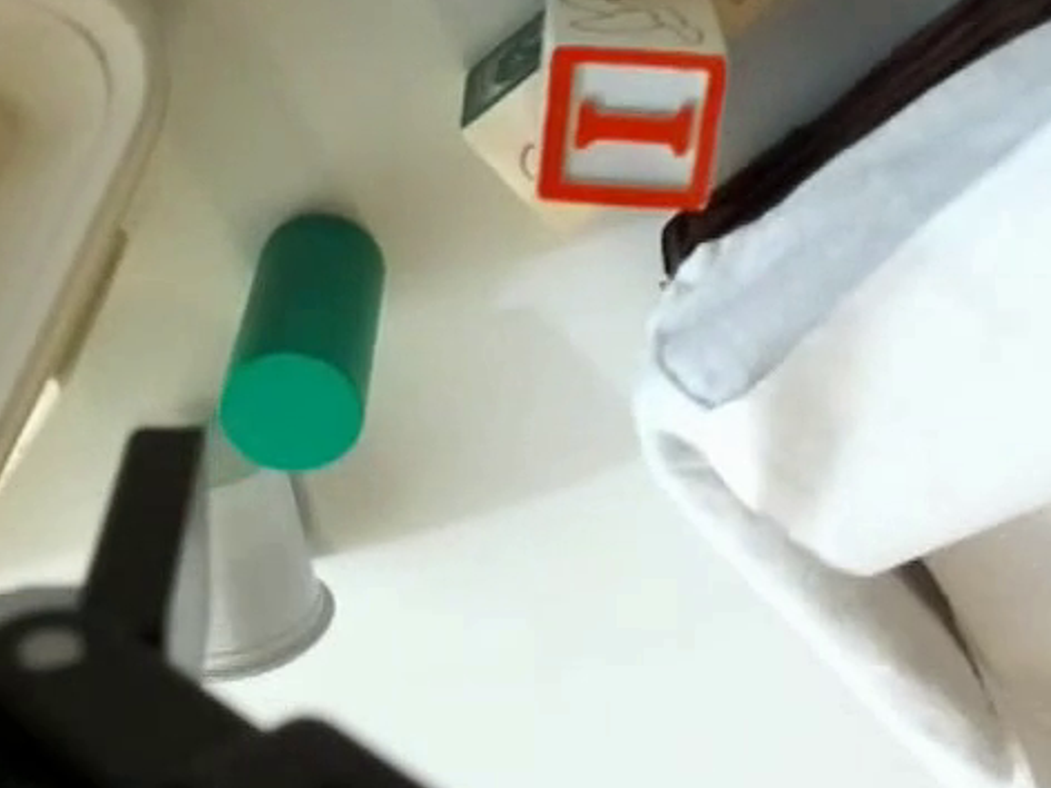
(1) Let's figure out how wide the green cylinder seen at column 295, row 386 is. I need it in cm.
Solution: 2.7 cm
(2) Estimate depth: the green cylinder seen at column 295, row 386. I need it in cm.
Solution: 31.3 cm
